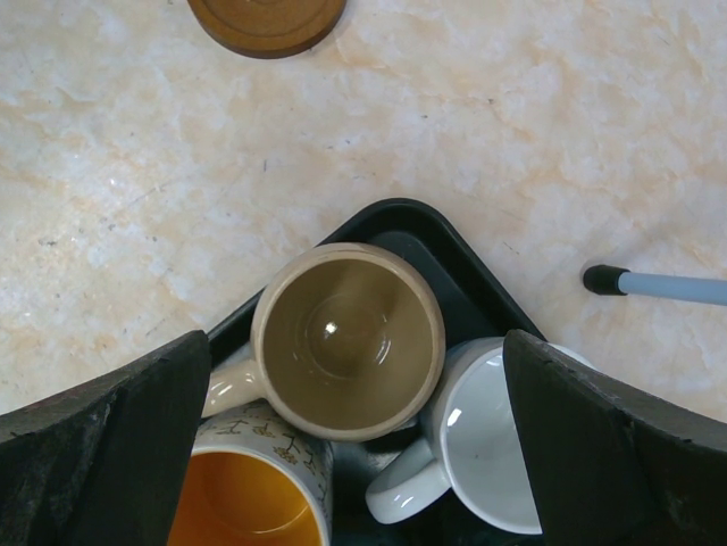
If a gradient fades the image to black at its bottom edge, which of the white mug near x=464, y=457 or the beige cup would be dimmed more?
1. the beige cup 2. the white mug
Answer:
2. the white mug
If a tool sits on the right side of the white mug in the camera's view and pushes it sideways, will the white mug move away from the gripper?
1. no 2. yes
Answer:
1. no
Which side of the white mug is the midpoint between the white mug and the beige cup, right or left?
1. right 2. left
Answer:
2. left
